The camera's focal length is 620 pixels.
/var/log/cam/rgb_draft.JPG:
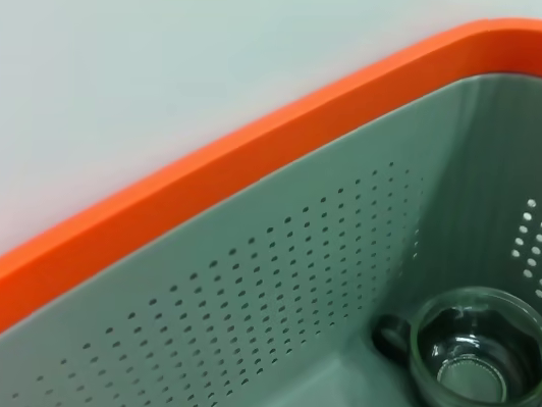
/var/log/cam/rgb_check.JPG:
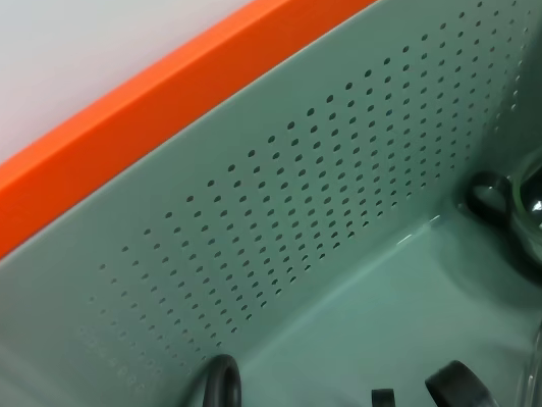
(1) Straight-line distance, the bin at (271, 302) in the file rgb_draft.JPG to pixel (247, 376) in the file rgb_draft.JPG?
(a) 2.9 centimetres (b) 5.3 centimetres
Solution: b
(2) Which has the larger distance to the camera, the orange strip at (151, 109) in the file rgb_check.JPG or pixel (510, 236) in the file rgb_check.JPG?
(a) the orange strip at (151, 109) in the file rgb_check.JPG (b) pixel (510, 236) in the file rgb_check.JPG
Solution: b
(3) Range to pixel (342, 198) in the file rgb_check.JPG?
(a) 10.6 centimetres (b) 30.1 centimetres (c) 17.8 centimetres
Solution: b
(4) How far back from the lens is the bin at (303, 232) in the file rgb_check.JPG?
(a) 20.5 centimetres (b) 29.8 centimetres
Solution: b
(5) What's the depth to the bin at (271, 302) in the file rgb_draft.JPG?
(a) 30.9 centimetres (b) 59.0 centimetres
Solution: a
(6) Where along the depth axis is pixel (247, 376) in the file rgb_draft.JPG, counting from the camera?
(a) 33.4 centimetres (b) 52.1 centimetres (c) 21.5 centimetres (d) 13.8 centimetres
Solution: a
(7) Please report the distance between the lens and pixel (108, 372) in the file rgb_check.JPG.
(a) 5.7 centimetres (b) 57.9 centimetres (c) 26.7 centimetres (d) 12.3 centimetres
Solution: c
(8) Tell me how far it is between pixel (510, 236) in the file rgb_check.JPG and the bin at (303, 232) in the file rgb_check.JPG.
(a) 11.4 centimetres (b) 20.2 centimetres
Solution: a
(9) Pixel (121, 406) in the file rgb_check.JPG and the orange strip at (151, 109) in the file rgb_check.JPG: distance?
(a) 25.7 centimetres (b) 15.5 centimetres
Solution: b
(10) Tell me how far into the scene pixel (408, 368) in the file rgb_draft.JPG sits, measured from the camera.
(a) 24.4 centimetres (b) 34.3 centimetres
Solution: b
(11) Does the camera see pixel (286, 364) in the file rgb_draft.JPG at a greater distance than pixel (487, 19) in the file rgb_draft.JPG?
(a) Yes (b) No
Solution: a
